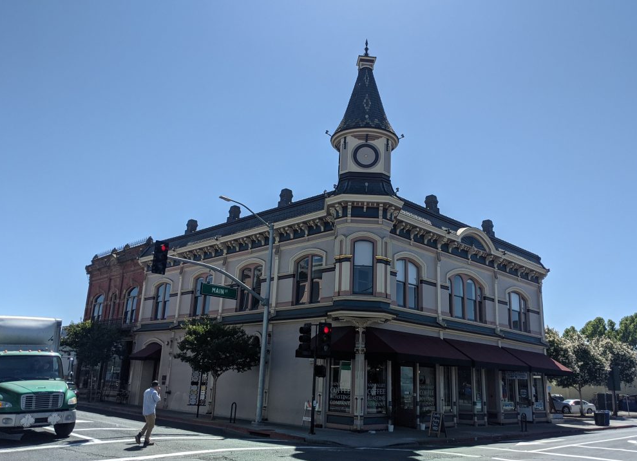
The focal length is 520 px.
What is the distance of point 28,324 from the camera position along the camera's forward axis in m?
17.0

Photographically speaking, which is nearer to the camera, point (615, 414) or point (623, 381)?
point (615, 414)

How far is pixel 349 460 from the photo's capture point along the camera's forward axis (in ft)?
42.3

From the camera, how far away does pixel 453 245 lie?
86.9ft

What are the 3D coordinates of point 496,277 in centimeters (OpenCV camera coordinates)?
(995, 264, 2911)

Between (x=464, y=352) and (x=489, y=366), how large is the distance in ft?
5.22

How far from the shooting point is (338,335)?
21243 mm

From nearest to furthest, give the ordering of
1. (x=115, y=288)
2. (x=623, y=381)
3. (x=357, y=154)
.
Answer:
(x=357, y=154) → (x=115, y=288) → (x=623, y=381)

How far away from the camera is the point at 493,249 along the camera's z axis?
28.6m

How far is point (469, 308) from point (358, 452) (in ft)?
47.3

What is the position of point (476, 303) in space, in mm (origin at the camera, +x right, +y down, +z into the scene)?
(8438, 3893, 27794)

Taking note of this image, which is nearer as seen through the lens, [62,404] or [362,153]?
[62,404]

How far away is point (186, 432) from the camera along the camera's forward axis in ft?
59.4

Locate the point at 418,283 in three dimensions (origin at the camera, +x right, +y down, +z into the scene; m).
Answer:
(4.67, 2.48, 24.38)

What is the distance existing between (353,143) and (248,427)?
1317 cm

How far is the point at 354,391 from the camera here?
20.5m

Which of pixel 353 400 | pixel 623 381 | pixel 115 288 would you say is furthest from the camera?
pixel 623 381

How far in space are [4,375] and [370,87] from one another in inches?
771

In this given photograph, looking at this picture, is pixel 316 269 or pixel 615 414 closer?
pixel 316 269

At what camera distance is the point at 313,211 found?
79.8ft

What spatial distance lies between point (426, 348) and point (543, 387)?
1285 cm

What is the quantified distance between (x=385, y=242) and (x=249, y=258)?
26.9 ft

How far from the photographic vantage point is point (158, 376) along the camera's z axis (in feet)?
102
